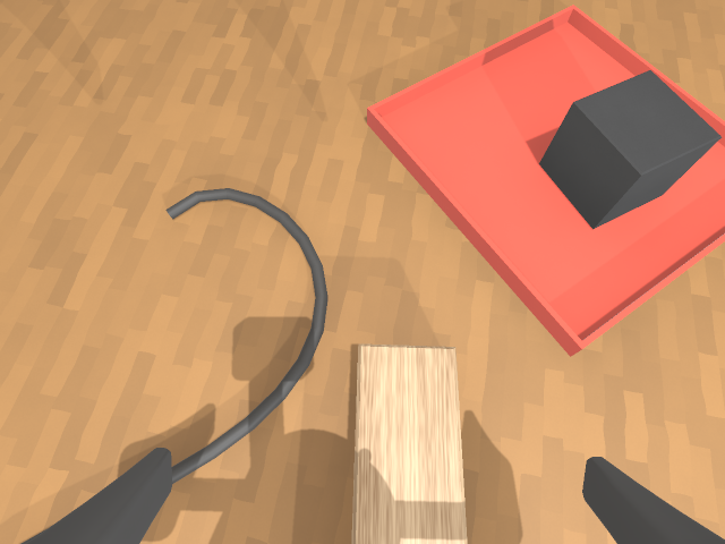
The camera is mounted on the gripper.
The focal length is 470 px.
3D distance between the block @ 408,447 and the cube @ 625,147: 16.6 cm
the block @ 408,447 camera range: 18.5 cm
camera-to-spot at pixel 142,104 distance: 29.3 cm
